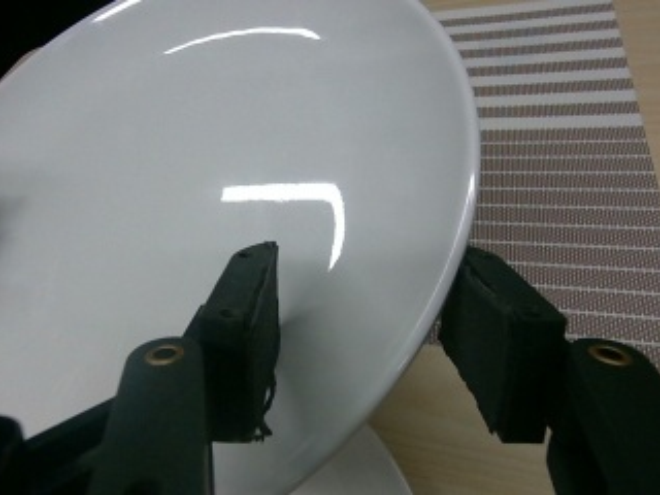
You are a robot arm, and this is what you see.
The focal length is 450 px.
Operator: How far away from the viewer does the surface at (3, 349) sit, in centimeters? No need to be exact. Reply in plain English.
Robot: The surface at (3, 349) lies at roughly 14 cm from the camera.
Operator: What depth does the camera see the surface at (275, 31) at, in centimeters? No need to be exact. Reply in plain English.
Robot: The camera sees the surface at (275, 31) at a depth of 17 cm.
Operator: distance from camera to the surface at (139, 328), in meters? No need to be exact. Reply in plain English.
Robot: The camera sees the surface at (139, 328) at a depth of 0.13 m.
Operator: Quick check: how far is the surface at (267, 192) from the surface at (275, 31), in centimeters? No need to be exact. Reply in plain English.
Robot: From the surface at (267, 192) to the surface at (275, 31) it is 7 cm.
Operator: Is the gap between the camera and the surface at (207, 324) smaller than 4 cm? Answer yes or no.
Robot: No
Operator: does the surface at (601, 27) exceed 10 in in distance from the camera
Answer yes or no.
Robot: Yes
